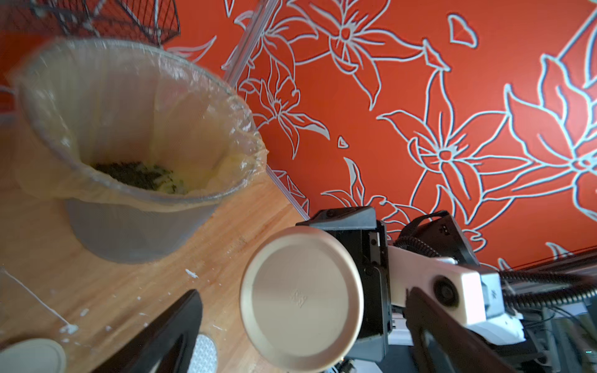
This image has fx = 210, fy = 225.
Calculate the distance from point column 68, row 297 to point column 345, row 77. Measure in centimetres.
Estimated: 72.4 centimetres.
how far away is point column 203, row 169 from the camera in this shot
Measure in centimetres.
Approximately 46.0 centimetres.
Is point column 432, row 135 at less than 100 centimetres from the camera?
yep
